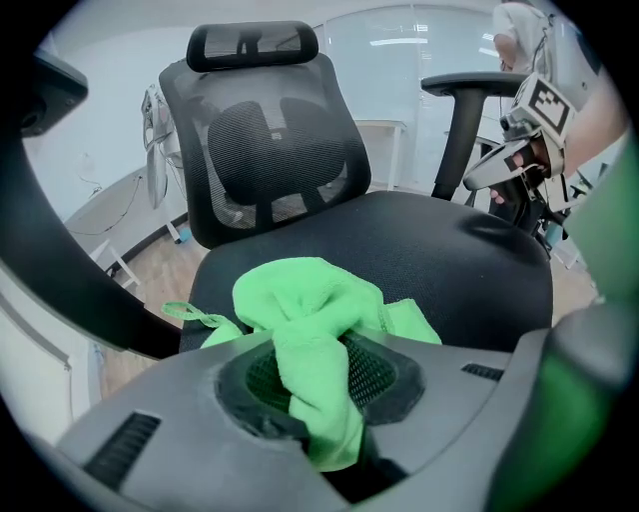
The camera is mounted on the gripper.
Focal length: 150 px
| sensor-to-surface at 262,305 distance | 11 cm |
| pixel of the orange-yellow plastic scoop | orange-yellow plastic scoop not visible |
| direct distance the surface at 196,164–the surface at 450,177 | 54 cm |
